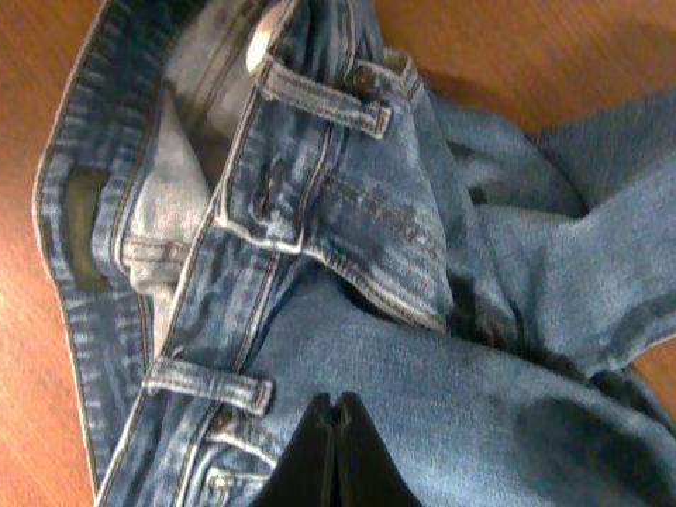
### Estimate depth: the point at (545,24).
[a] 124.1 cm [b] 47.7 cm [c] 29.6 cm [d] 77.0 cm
[c] 29.6 cm

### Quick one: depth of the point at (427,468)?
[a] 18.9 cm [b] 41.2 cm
[a] 18.9 cm

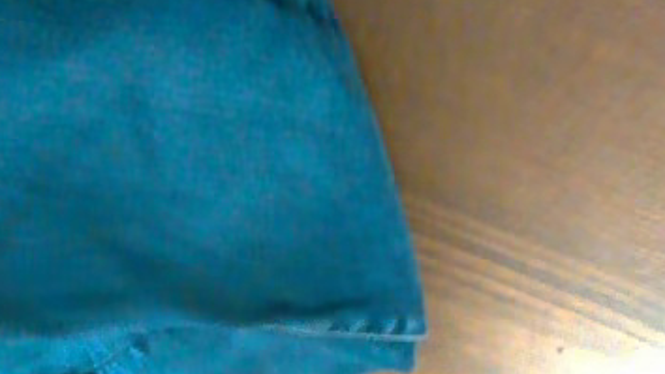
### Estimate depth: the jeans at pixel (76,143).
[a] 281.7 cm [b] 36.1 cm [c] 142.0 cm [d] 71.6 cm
[b] 36.1 cm

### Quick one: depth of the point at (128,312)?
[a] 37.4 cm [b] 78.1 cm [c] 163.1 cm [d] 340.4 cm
[a] 37.4 cm

